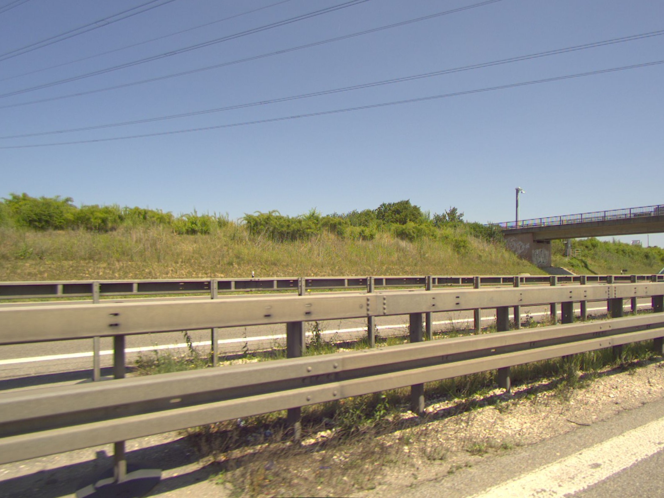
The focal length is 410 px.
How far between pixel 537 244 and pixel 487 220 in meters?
7.18

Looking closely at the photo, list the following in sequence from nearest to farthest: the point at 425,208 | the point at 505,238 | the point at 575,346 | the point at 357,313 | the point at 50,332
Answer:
1. the point at 50,332
2. the point at 357,313
3. the point at 575,346
4. the point at 425,208
5. the point at 505,238

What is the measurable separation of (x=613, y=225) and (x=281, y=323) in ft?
176

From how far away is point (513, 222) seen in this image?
218 feet

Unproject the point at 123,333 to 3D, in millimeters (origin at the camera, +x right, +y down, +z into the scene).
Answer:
(-1256, 485, 2409)

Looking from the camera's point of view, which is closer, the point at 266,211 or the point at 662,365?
the point at 662,365

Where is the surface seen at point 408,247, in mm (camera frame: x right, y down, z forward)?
(7785, -114, 42109)

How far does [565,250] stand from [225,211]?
48.1 m

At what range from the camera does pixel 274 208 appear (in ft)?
121

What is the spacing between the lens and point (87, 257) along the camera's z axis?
24.8 m

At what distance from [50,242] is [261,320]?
2741cm

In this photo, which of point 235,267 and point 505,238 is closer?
point 235,267

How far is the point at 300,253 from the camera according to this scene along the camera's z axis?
34.1 m

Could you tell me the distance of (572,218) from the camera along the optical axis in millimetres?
48923

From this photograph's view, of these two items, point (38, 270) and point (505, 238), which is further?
point (505, 238)

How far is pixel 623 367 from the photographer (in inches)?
229

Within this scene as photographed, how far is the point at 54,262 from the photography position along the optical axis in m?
23.4

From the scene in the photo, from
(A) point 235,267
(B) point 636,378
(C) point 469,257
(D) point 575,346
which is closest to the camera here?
(D) point 575,346

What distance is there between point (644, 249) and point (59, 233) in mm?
93999

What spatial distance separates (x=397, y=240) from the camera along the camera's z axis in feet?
139

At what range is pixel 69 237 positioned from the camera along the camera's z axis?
25.9m

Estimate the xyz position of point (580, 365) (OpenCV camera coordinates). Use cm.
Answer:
(325, 147, 548)

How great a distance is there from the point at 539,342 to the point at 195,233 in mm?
30546
